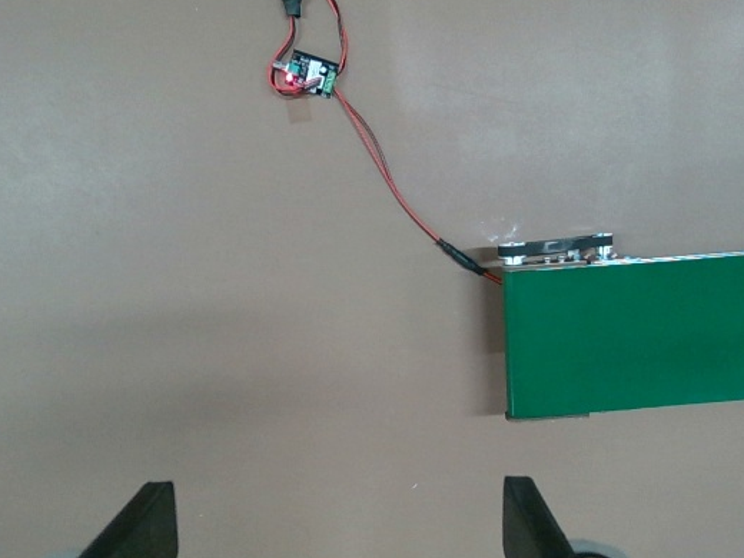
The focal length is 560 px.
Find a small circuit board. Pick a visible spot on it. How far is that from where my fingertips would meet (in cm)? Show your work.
Where the fingertips would meet: pixel (343, 492), depth ≈ 16.4 cm
Small circuit board: pixel (311, 72), depth ≈ 56.2 cm
Forward = object depth - fingertip depth = 56.2 - 16.4 = 39.8 cm
Right of the fingertips ≈ -5.7 cm
Down from the fingertips ≈ -27.6 cm
Straight-line distance = √(forward² + right² + down²) = √(39.8² + (-5.7)² + (-27.6)²) = 48.8 cm
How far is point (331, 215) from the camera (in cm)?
59.2
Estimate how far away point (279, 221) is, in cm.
59.2
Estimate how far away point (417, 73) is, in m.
0.57
